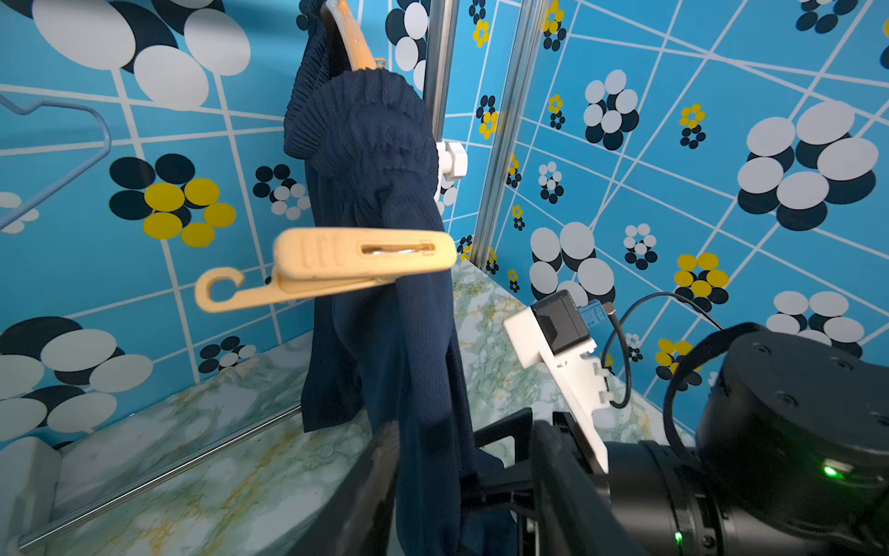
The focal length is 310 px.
Query: What's the left-right, up-down, front-back correction to get the jaws on the navy fabric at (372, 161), in cm?
Result: left 5.3, then up 5.4, then forward 13.4
